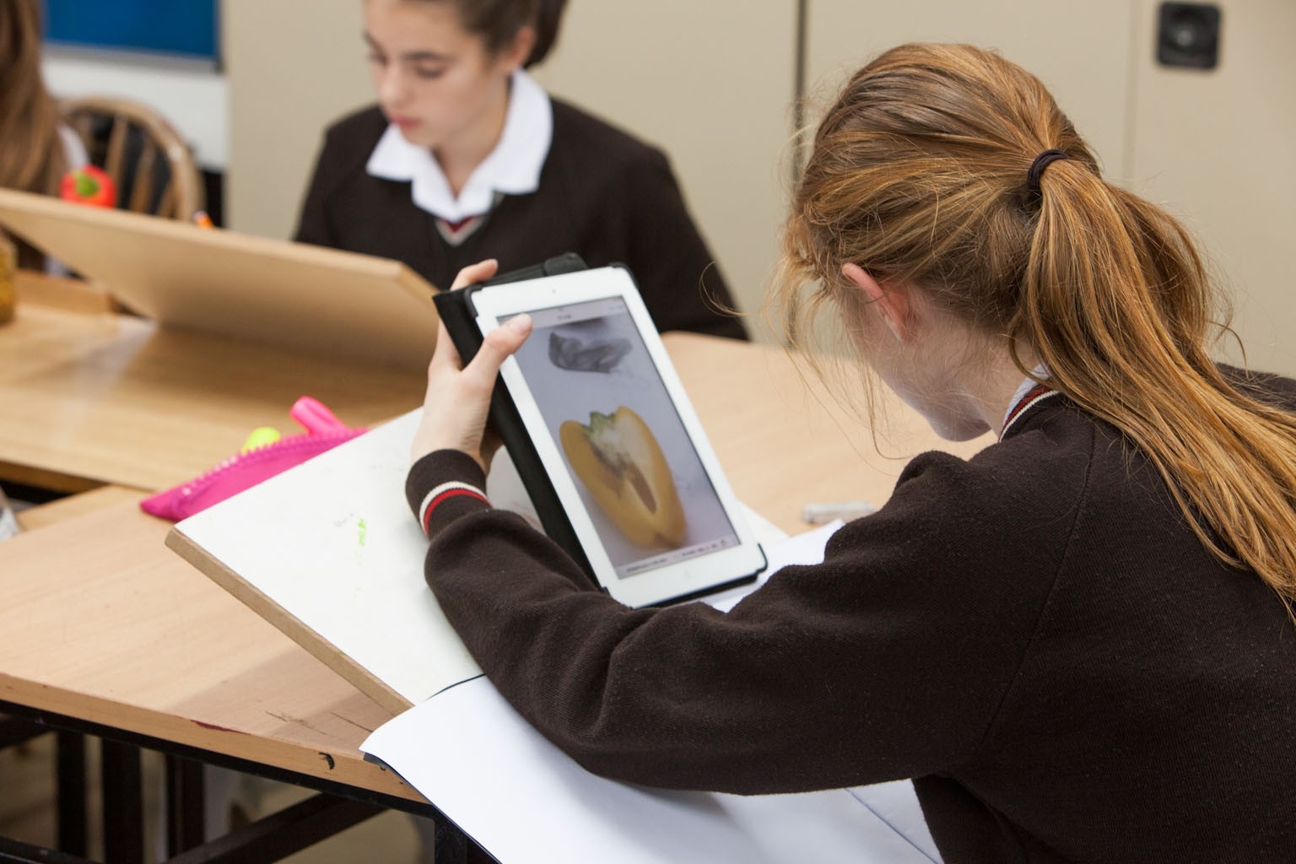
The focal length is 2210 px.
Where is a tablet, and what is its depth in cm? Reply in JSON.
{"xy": [618, 438], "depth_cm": 149.8}
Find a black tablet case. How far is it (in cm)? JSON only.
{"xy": [508, 408], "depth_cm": 145.2}
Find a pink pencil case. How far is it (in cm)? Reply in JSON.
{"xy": [254, 464], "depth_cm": 160.1}
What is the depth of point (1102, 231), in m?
1.190
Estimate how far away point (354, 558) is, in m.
1.393
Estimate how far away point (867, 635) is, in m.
1.147
